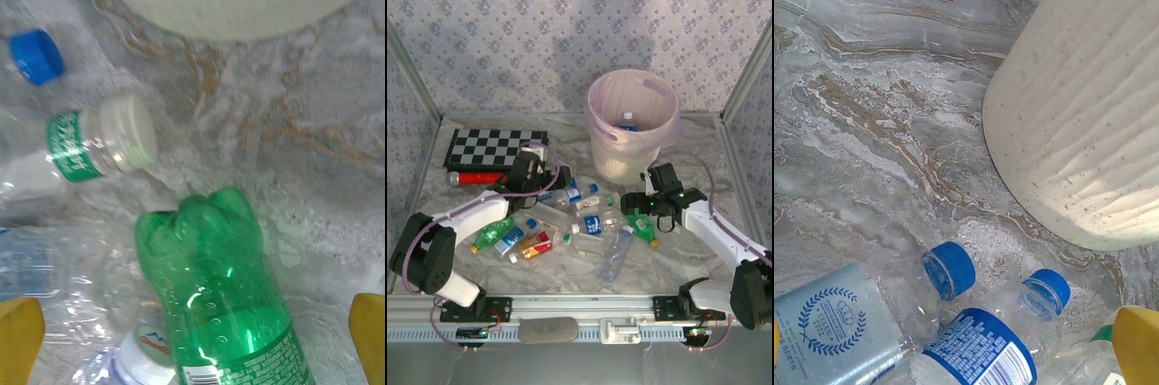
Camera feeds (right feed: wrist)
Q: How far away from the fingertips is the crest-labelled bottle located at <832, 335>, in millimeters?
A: 73
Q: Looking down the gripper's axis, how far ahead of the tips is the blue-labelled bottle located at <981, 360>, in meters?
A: 0.047
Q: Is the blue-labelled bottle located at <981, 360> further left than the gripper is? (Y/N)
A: N.
